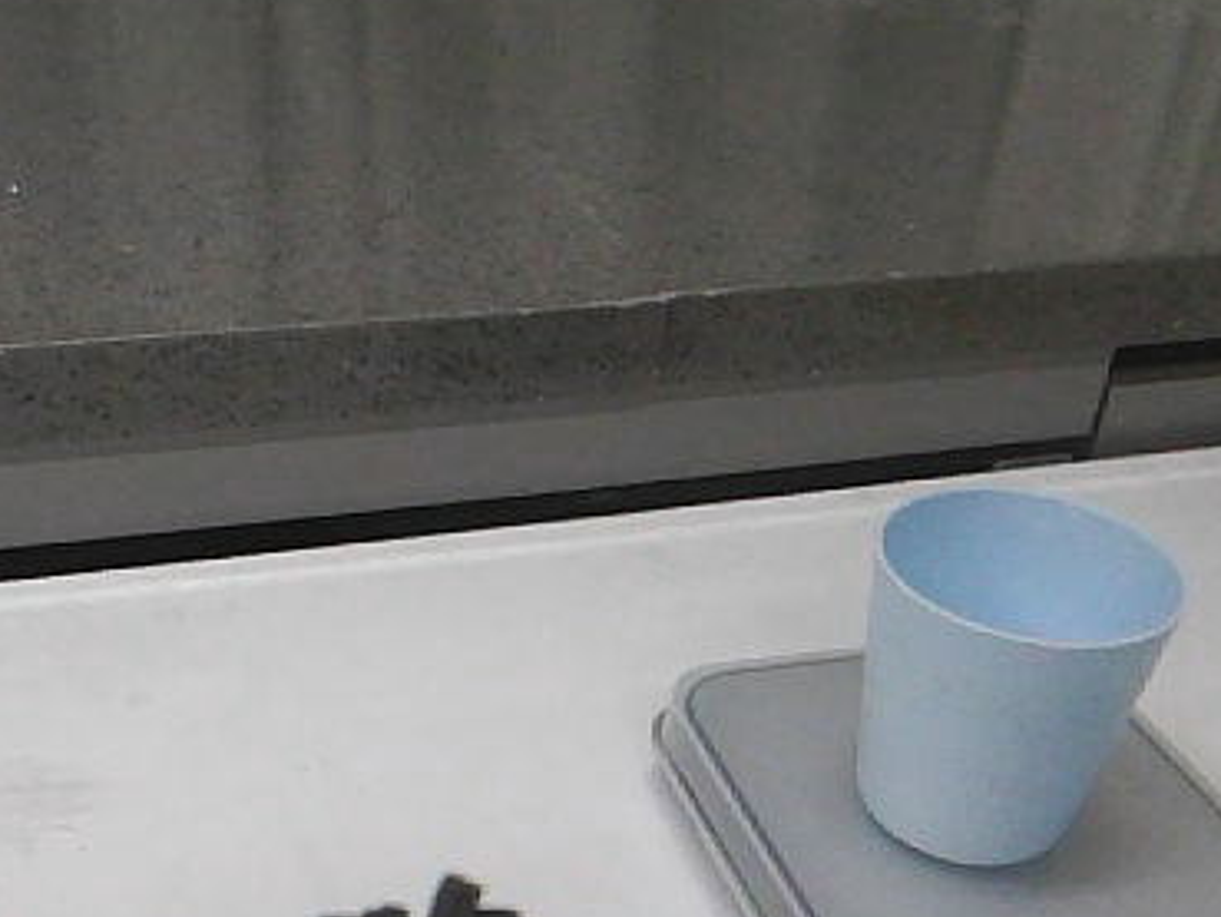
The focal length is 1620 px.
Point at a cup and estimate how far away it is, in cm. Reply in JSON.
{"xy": [1047, 670], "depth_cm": 39.0}
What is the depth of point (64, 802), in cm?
51.2
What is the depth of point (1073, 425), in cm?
71.6
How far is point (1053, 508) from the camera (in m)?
0.441
